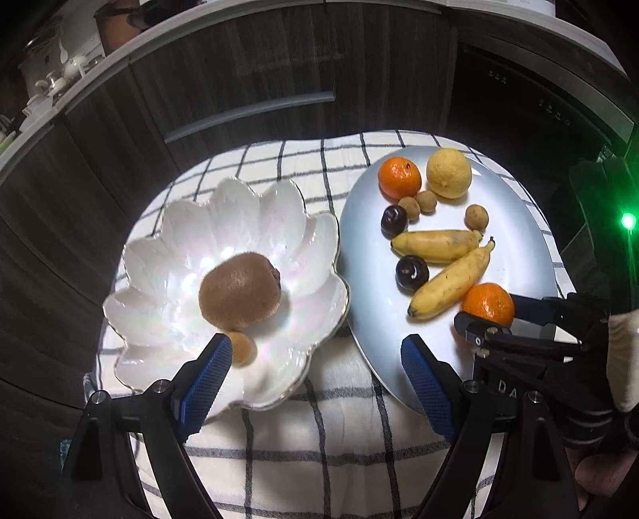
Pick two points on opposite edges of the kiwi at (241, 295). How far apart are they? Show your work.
Physical size: about 4.8 cm
Edge pixels: (226, 260), (253, 322)
Size in the image = sqrt((253 - 226)^2 + (322 - 260)^2) = 68 px
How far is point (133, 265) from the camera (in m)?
0.18
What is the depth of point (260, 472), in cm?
13.1
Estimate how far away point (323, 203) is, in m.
0.27
